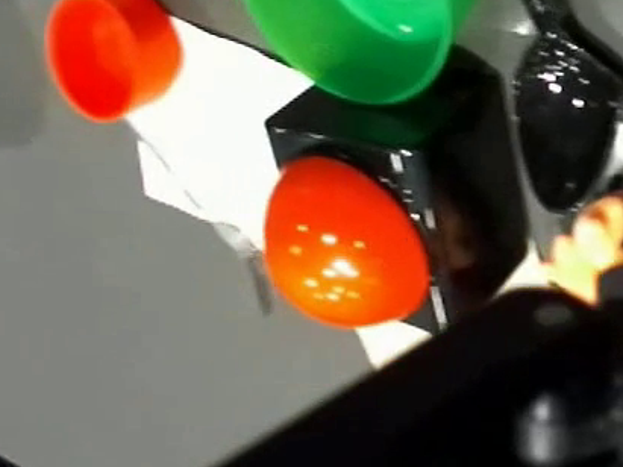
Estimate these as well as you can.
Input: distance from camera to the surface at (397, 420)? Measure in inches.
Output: Roughly 4.1 in.
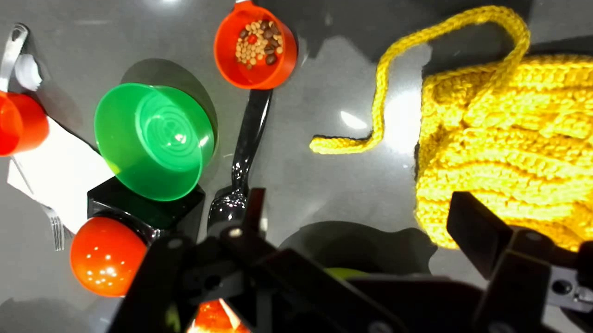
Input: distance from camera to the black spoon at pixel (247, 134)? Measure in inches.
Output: Roughly 13.1 in.
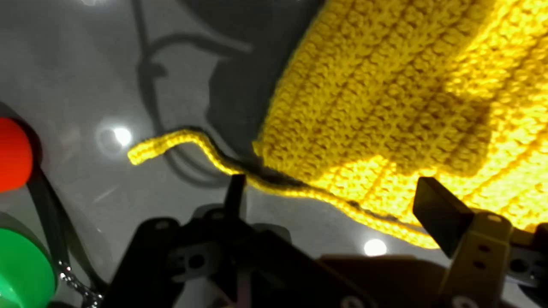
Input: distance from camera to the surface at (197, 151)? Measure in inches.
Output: Roughly 9.6 in.
